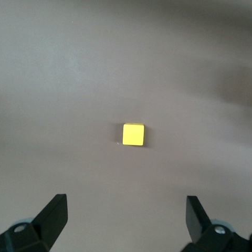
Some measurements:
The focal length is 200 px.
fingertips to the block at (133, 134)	0.31 metres
